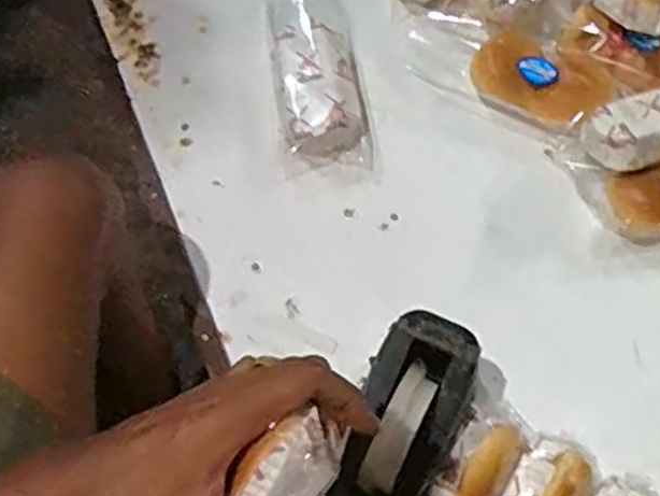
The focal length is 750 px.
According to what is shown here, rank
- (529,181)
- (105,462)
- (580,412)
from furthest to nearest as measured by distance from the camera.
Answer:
(529,181) → (580,412) → (105,462)

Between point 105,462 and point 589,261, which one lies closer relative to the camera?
point 105,462

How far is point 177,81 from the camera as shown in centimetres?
76.3

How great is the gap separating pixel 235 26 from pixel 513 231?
0.357m

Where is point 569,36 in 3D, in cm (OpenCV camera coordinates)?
(24.0, -21.4, 74.4)

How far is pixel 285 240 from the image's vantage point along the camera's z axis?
2.272 feet

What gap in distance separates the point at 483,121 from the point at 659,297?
23.4cm

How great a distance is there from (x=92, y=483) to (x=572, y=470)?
0.350 meters

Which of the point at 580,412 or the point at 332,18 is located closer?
the point at 580,412

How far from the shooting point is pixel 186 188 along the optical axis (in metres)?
0.721

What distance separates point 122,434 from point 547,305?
0.422m

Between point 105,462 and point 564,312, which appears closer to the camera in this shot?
point 105,462

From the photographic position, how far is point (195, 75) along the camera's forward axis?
2.503 ft

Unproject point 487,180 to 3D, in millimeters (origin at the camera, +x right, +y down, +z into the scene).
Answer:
(149, -65, 706)

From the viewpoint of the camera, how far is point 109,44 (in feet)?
2.593

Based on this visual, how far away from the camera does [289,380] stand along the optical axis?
14.12 inches

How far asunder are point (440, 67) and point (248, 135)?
0.211 metres

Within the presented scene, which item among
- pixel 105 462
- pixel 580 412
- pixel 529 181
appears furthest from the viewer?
pixel 529 181

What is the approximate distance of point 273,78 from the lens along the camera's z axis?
2.423ft

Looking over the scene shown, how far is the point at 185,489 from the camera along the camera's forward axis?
0.330m

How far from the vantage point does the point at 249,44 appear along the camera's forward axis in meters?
0.762

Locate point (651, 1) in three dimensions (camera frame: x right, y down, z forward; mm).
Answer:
(287, -220, 658)

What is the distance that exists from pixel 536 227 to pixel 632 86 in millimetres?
166
